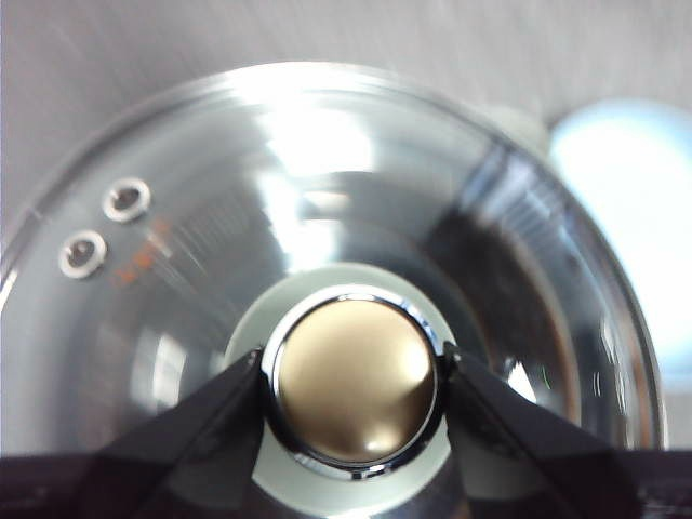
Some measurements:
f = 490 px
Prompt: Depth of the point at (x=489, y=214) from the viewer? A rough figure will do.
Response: 7 inches

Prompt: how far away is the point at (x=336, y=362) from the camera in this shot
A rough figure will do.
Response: 4 inches

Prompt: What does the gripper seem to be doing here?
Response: Grasping a glass lid by its knob

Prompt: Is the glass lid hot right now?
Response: I can't tell its temperature from a photo.

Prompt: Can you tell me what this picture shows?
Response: It's a close-up from above of a clear glass lid with a shiny-rimmed, tan-topped knob between two dark gripper fingers, with a pale blue round object off to the right.

